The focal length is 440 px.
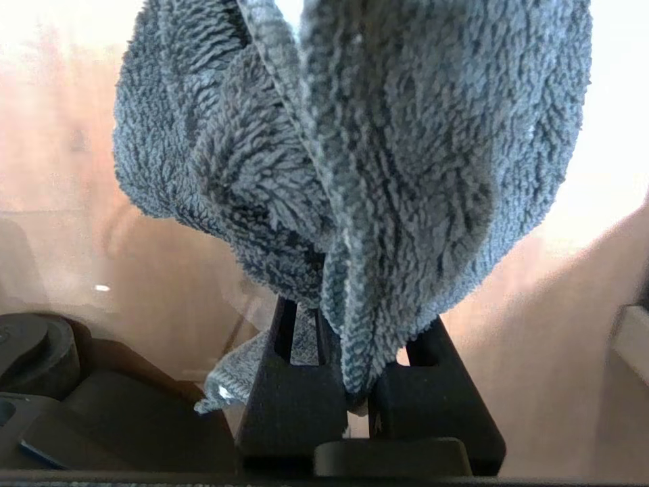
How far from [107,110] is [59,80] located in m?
0.050

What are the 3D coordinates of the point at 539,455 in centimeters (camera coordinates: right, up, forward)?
(30.6, -30.4, 63.1)

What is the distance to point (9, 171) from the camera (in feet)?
1.426

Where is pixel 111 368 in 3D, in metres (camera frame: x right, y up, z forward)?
(-0.270, -0.156, 0.534)

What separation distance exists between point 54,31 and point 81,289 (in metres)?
0.273

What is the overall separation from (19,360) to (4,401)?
7.4 centimetres

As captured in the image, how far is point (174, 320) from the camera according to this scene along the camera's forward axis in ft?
1.691

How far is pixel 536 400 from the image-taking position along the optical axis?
0.587 m

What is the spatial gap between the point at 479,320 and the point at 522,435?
21.2 cm

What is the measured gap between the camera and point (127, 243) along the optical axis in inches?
18.58

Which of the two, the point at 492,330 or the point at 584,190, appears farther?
the point at 492,330

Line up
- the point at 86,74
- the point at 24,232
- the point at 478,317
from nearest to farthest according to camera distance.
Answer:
the point at 86,74, the point at 24,232, the point at 478,317

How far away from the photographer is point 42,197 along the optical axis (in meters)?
0.447

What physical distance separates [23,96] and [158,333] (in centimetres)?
29.0

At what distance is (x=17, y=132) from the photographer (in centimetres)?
42.0

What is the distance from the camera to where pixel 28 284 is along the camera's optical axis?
1.598 feet

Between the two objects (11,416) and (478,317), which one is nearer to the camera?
(11,416)

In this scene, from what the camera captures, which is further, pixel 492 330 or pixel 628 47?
pixel 492 330

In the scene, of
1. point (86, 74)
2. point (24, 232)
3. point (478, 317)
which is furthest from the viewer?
point (478, 317)

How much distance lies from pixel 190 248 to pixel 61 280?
0.158m

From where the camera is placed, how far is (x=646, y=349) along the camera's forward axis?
1.623ft

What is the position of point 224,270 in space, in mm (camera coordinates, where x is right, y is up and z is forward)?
(-116, -30, 493)

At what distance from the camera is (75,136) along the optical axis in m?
0.424
